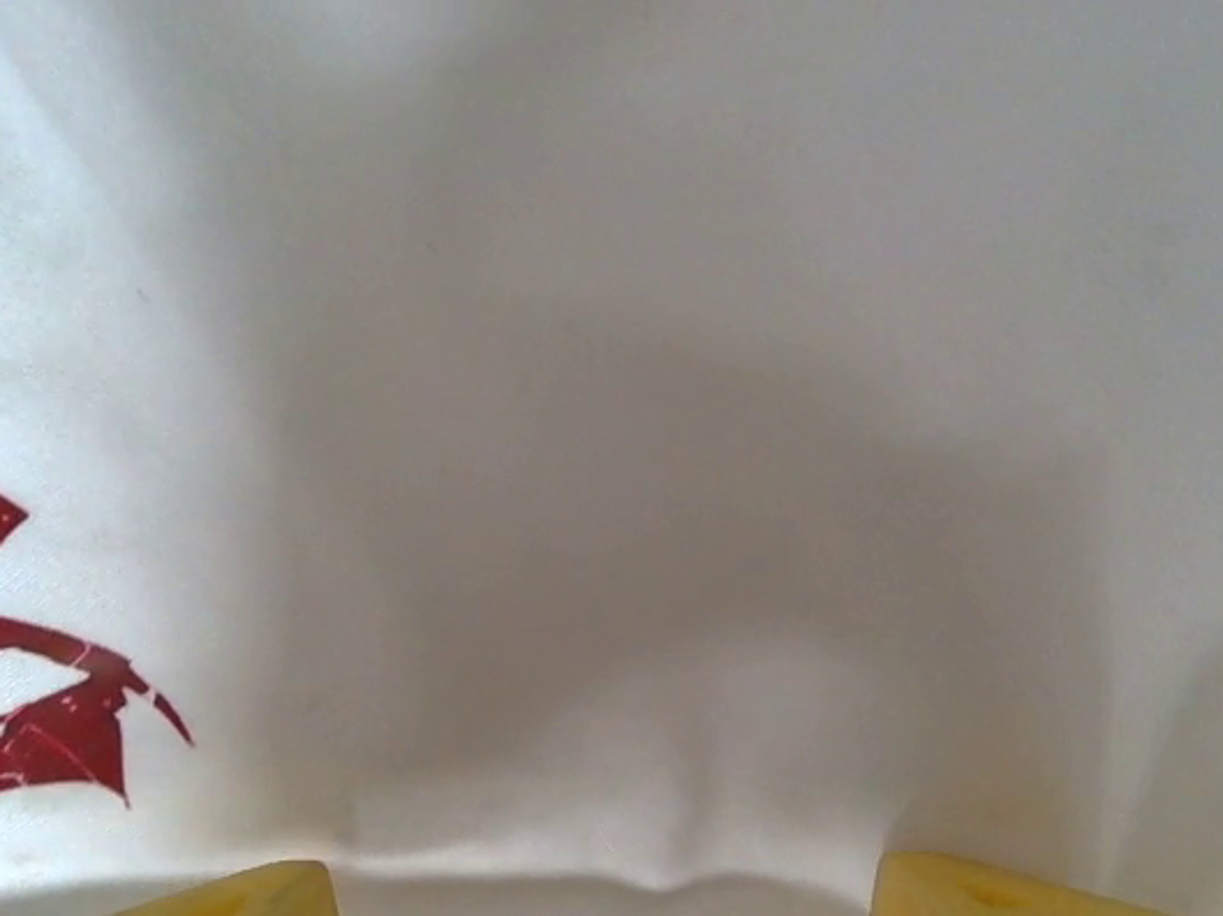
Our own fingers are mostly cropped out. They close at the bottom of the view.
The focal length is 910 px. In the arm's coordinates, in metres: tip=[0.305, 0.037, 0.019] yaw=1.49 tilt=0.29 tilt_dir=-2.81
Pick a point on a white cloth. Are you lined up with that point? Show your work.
White cloth: at (662, 461)
Spot straight below the gripper: (613, 858)
Gap right in the picture ≈ 0.006 m
Gap up in the picture ≈ 0.044 m
Picture right, in the arm's axes = (cos(yaw), sin(yaw)) = (cos(1.49), sin(1.49)) = (0.081, 0.997)
Picture up, in the arm's axes = (-sin(yaw), cos(yaw)) = (-0.997, 0.081)
Move = gap right × picture right + gap up × picture up = 0.006 × (0.081, 0.997) + 0.044 × (-0.997, 0.081) = (-0.043, 0.010) m
New position = tip + move = (0.305, 0.037) + (-0.043, 0.010) = (0.262, 0.047) m
Length of the move = √((-0.043)² + 0.010²) = 0.044 m
Lined up (within 0.02 m)? 0.044 ≥ 0.02, so no
